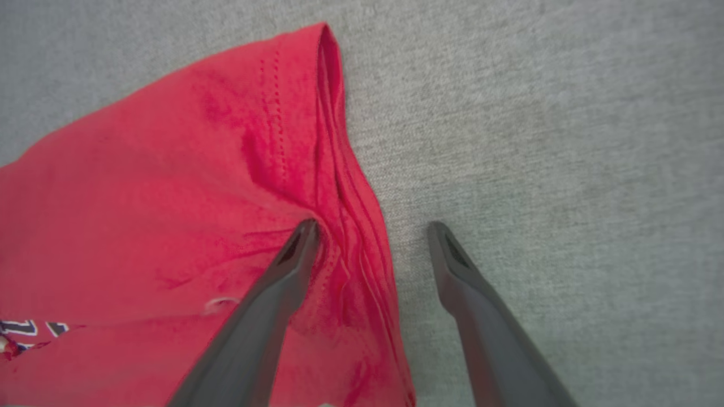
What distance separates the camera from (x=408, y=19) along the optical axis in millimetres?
86

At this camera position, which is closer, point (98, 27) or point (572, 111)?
point (572, 111)

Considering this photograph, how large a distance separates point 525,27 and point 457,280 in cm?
7.5

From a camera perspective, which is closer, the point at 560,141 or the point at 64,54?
the point at 560,141

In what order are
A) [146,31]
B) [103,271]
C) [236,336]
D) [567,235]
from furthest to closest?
1. [103,271]
2. [146,31]
3. [567,235]
4. [236,336]

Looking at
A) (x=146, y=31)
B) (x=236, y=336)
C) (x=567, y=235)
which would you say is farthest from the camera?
(x=146, y=31)

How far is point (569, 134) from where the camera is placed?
0.08m

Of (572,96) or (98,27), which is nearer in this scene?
(572,96)

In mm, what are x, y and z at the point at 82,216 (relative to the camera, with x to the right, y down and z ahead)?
(-139, 8, 135)

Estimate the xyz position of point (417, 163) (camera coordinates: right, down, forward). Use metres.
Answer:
(0.019, -0.012, 0.091)

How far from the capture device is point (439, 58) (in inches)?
3.34

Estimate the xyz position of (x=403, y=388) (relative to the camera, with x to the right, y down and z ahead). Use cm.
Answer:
(1.6, 6.9, 10.2)

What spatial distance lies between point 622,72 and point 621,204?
37 millimetres

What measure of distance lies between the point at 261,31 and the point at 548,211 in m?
0.11

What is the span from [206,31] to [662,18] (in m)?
0.15

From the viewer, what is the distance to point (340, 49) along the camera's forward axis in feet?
0.30

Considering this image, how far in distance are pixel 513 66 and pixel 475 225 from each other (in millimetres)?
49

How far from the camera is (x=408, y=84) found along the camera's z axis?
88 mm

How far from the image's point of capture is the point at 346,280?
0.333ft

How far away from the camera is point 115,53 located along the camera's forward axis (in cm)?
11.6

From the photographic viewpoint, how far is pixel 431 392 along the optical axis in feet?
0.34

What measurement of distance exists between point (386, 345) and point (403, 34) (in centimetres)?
10.7

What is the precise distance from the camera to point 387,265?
99mm
